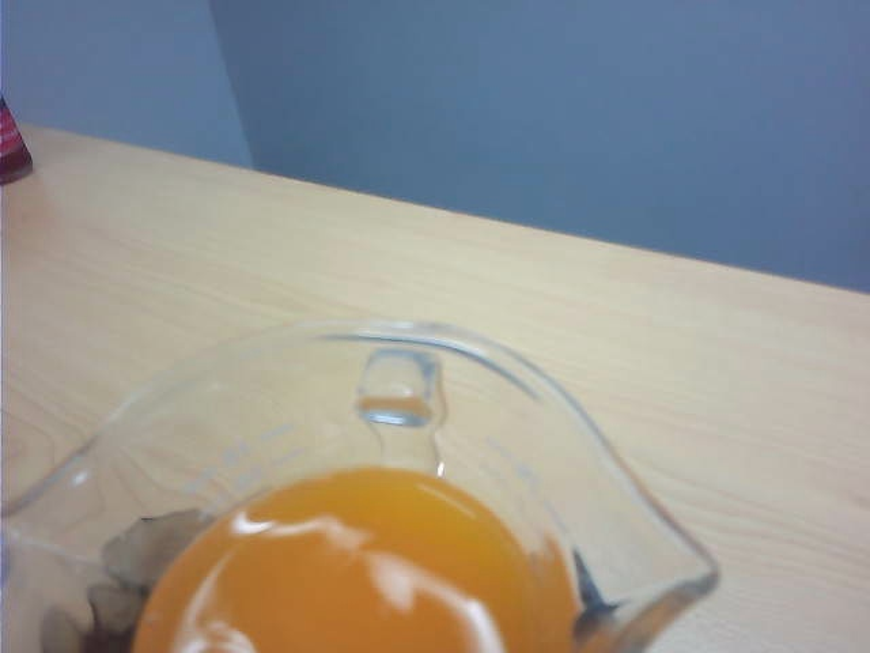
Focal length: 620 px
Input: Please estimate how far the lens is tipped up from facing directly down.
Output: 54°
